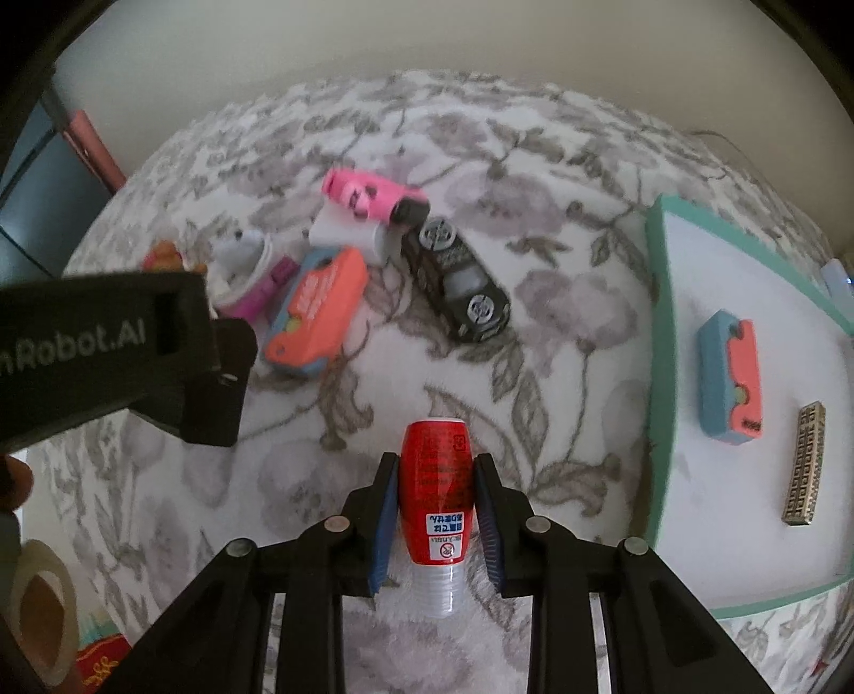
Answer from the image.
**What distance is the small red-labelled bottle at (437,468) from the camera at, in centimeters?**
~10.6 cm

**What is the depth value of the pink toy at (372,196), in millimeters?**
~138 mm

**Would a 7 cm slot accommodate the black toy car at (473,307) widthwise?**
yes

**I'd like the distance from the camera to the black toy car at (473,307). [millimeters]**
~144 mm

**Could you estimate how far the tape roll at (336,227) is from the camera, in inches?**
~6.2 in

